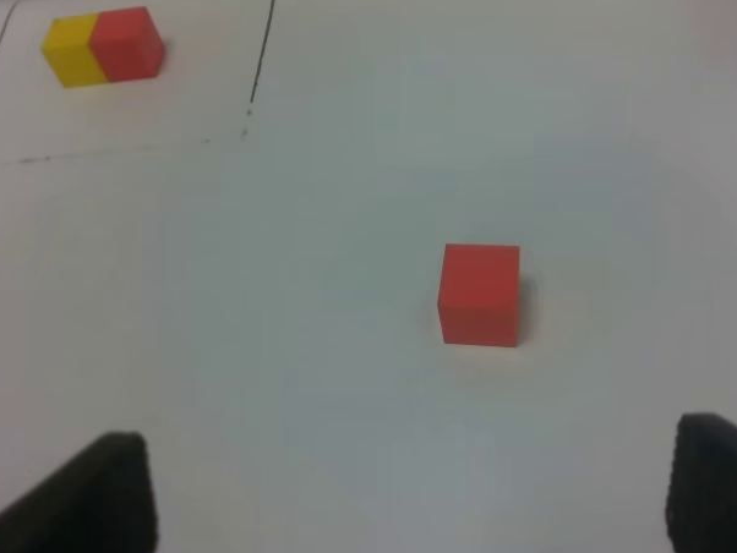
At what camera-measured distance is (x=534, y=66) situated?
1.725 feet

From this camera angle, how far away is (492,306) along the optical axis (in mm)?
365

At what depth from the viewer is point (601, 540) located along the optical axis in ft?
1.057

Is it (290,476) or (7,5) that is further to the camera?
(7,5)

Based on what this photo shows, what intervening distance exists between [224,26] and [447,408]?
0.415m

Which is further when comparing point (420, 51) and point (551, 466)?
point (420, 51)

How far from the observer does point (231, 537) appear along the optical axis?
35.5 cm

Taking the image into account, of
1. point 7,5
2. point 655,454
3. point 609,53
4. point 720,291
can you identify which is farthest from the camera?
point 7,5

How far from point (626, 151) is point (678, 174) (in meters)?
0.036

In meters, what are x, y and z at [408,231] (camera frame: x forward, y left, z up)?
(0.453, -0.025, 0.028)

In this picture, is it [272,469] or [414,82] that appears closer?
[272,469]

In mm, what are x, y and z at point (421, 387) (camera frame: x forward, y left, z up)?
(385, -28, -58)

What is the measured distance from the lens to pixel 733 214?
16.31 inches

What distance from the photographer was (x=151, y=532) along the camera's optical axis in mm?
120

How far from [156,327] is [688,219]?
1.034 feet

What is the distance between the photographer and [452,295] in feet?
1.225

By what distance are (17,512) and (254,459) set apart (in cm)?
29.3

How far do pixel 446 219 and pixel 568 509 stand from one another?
18.9 centimetres

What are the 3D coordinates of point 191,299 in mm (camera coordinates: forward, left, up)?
(453, 108, -14)

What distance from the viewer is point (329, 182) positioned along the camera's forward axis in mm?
493

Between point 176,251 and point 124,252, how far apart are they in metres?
0.038

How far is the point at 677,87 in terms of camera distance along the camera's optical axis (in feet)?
1.592

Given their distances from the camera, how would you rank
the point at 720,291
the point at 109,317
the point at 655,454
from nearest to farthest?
the point at 655,454 → the point at 720,291 → the point at 109,317
